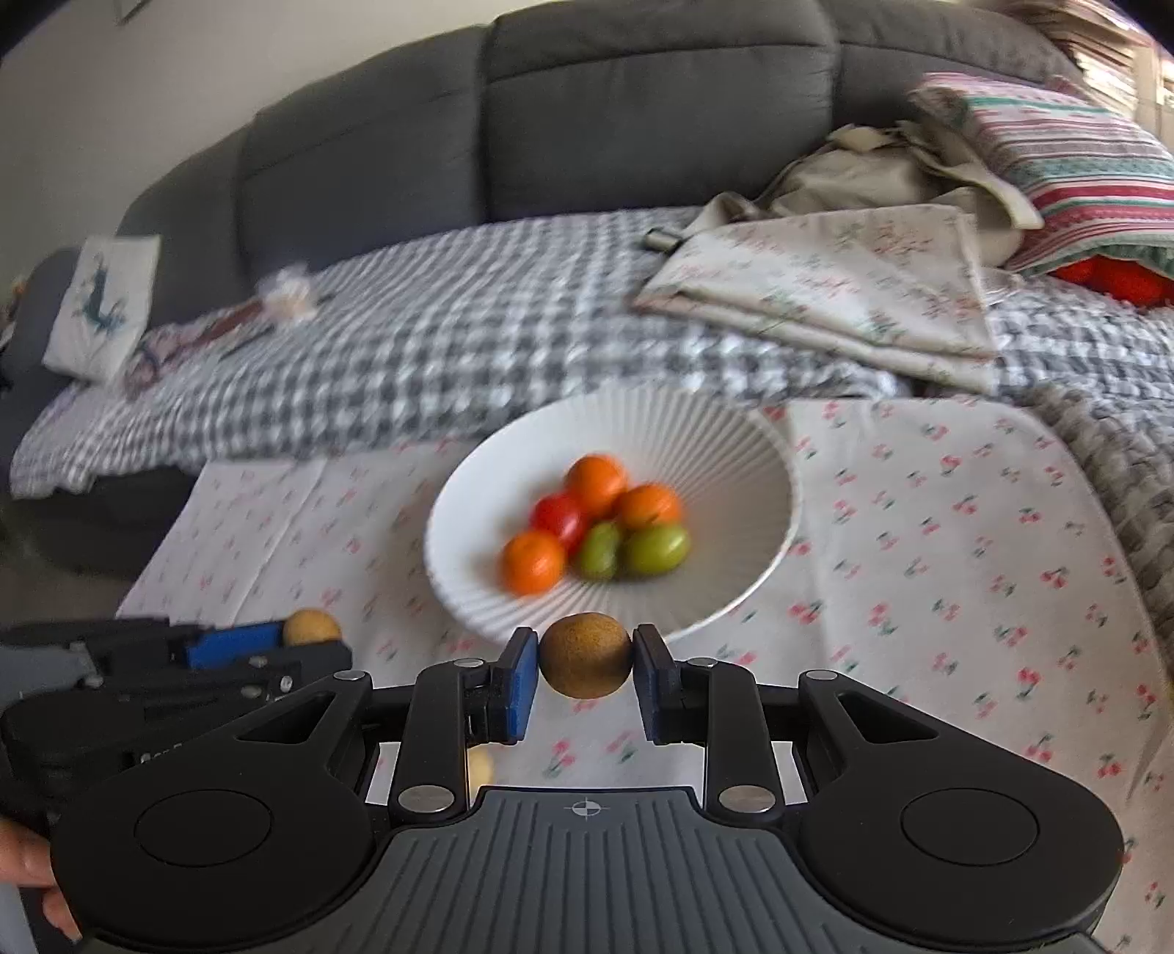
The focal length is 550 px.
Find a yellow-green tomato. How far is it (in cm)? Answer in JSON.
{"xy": [654, 551], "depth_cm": 28.7}
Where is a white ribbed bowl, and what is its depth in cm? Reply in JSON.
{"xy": [727, 465], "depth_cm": 33.0}
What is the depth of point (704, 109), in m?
0.646
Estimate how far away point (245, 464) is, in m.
0.497
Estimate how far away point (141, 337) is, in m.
0.949
